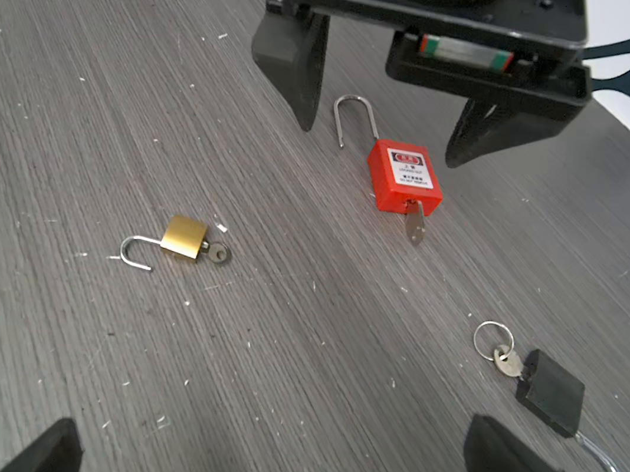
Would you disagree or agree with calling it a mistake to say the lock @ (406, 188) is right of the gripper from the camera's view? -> disagree
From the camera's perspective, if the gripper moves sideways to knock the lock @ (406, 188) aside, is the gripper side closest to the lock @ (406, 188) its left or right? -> right
